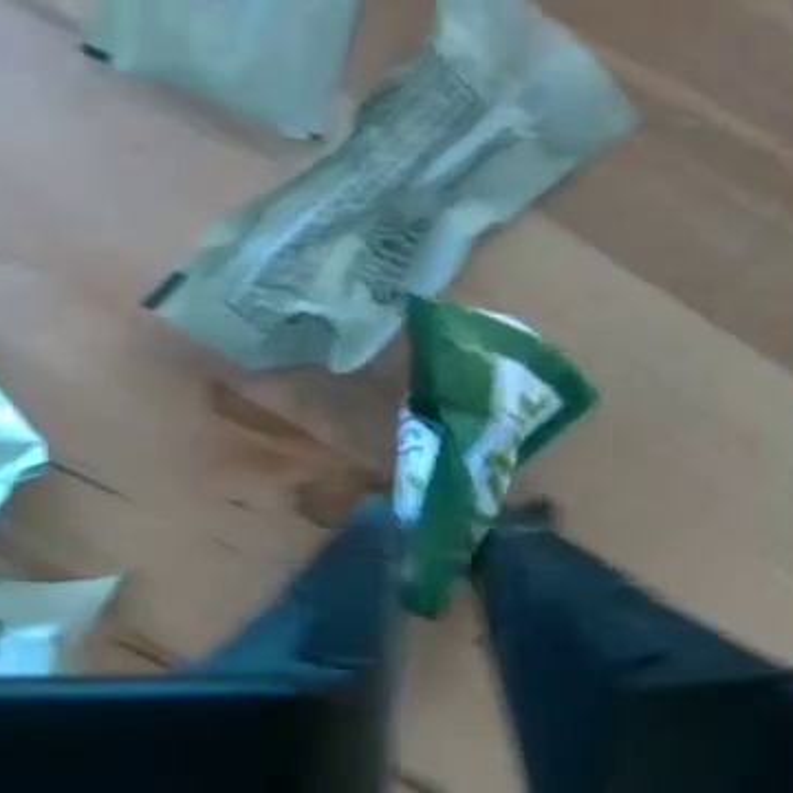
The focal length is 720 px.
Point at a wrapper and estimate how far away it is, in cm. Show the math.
Pixel: (250, 53)
Edge pixels: (117, 69), (342, 69)
Apparent span = 342 - 117 = 225 px
Actual span ≈ 3.1 cm
Depth = focal length × actual span / apparent span = 720 × 3.1 / 225 = 9.9 cm
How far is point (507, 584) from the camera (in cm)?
8.4
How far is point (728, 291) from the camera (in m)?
0.10
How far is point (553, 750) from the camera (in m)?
0.07
